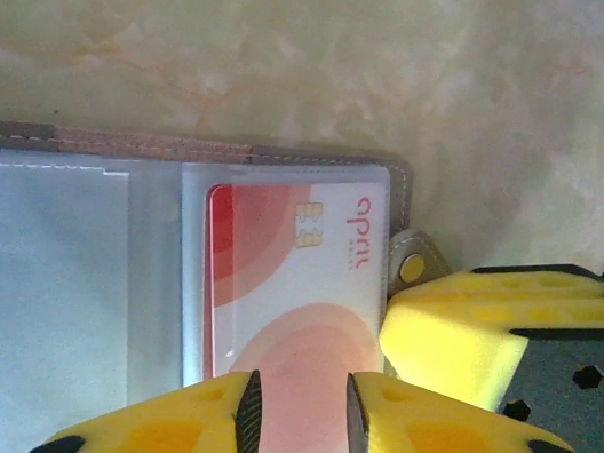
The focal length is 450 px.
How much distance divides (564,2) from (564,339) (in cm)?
15.8

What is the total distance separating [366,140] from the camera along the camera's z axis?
0.137 meters

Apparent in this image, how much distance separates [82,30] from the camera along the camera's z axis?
0.091 m

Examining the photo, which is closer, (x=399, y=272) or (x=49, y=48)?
(x=49, y=48)

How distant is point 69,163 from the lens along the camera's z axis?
86 mm

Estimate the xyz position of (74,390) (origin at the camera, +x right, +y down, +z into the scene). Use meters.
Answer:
(-0.046, 0.033, 0.090)

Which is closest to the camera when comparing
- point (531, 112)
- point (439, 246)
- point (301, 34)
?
point (301, 34)

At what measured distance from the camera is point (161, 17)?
0.099 meters

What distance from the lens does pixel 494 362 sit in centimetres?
10.6

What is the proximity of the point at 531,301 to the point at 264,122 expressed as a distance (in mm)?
87

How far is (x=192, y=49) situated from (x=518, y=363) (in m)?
0.106

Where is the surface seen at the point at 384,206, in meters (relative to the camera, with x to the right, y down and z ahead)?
(0.024, -0.006, 0.131)

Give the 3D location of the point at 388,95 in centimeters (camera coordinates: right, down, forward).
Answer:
(2.7, -4.1, 14.0)

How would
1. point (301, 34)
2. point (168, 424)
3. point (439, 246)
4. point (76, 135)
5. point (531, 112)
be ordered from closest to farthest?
point (168, 424) → point (76, 135) → point (301, 34) → point (439, 246) → point (531, 112)

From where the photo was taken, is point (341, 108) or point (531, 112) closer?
point (341, 108)

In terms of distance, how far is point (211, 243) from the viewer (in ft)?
0.330

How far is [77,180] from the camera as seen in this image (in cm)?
8.6

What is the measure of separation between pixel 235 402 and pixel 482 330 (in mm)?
66

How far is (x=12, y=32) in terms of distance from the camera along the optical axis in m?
0.084

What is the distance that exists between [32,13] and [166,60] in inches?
1.05

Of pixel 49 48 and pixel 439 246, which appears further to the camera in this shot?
pixel 439 246

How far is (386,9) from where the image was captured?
13.5 cm
